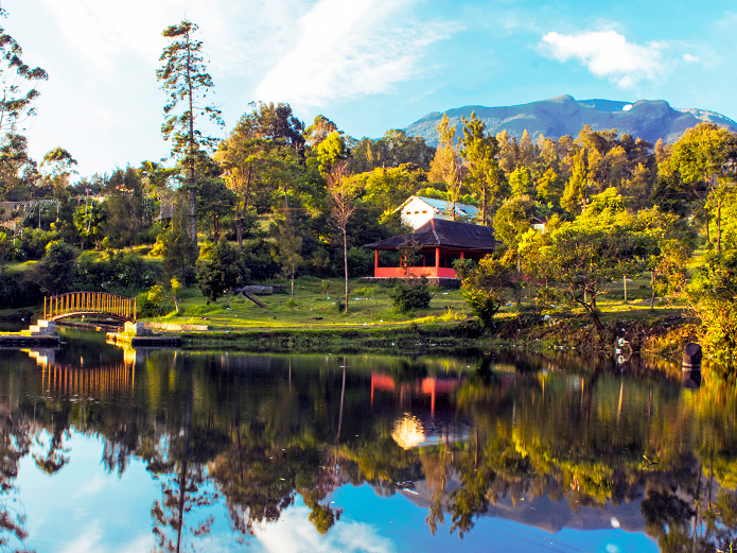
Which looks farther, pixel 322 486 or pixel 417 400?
pixel 417 400

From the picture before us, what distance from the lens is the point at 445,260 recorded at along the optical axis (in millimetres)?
43865

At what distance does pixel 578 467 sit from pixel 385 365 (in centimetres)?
1163

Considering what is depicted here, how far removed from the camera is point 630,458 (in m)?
10.9

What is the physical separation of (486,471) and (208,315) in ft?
75.8

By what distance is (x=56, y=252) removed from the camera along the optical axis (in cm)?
3870

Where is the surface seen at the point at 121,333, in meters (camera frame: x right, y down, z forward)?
(-10.77, 2.50, 27.83)

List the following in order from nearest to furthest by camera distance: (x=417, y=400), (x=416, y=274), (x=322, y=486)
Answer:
(x=322, y=486)
(x=417, y=400)
(x=416, y=274)

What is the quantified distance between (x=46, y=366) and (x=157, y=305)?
13.3 meters

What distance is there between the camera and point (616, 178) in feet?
248

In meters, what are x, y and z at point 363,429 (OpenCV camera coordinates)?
(-0.11, 2.92, 12.38)

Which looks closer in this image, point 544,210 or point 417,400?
point 417,400

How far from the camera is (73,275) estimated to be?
129ft

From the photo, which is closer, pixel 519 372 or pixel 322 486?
pixel 322 486

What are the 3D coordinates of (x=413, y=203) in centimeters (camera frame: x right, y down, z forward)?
(386, -640, 5697)

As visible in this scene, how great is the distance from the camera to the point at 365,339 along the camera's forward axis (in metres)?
26.9

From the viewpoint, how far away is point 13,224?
164ft

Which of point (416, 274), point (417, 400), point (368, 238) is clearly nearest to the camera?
point (417, 400)

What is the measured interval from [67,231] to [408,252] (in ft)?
85.5

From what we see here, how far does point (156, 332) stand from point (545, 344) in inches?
661

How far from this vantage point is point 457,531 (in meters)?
7.69

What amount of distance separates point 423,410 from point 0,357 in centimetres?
1507

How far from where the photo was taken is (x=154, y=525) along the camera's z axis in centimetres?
760
